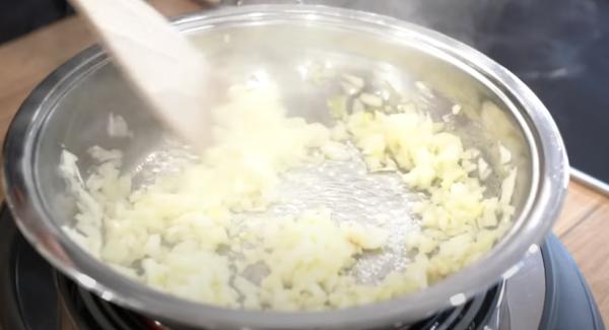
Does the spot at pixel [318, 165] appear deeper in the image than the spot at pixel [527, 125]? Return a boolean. True
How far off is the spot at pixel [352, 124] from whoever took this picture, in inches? 21 in.
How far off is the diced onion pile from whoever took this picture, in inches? 18 in.
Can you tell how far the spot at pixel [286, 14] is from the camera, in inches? 20 in.
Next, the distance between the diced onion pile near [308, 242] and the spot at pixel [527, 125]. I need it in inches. 4 in.
